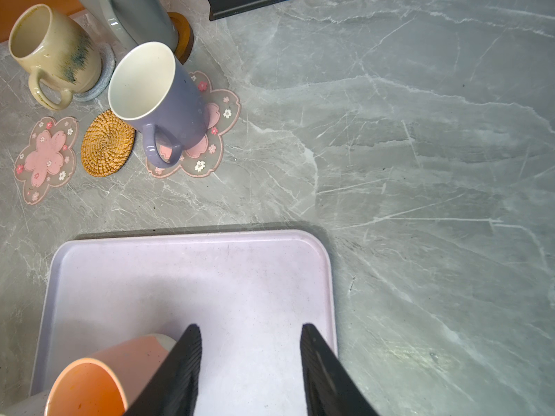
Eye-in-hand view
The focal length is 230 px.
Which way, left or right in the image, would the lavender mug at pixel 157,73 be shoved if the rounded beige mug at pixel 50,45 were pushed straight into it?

right

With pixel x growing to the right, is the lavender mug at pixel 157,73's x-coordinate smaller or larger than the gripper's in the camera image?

smaller

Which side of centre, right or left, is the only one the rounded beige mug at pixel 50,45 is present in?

left

